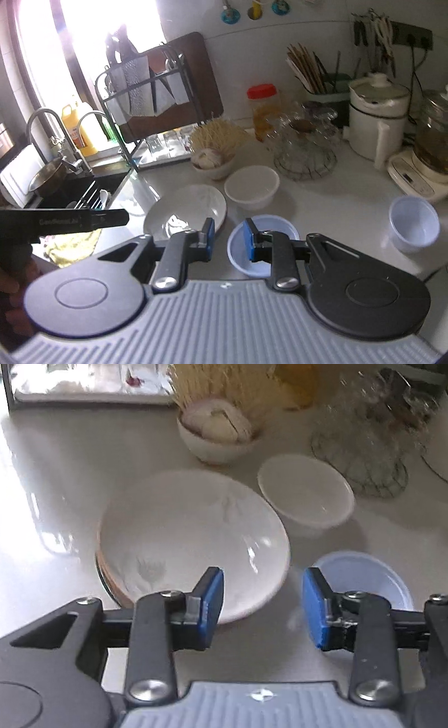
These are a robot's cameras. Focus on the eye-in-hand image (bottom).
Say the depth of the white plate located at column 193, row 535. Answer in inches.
16.2
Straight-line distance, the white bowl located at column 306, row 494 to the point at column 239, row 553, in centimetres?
13.8
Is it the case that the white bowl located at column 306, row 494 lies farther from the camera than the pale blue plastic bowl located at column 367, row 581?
yes
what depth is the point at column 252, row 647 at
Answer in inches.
14.1
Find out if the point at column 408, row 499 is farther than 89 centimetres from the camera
no
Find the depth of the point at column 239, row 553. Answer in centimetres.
40.8
